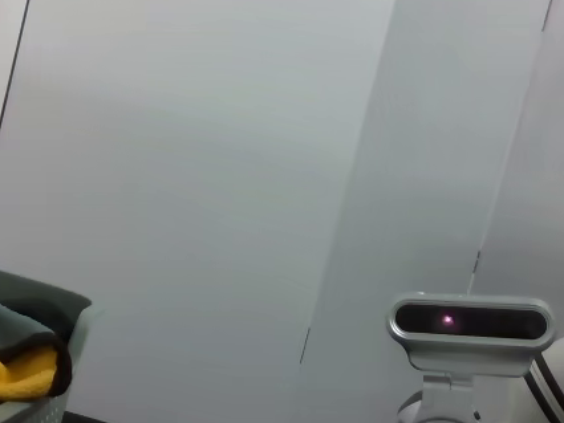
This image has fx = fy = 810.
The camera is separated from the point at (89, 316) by 0.480 metres.
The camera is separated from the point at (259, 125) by 0.768 metres.
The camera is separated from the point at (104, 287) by 0.775 metres.
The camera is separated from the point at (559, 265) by 0.767 metres.
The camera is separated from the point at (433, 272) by 0.769 metres.
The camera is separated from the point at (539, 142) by 0.764 metres.
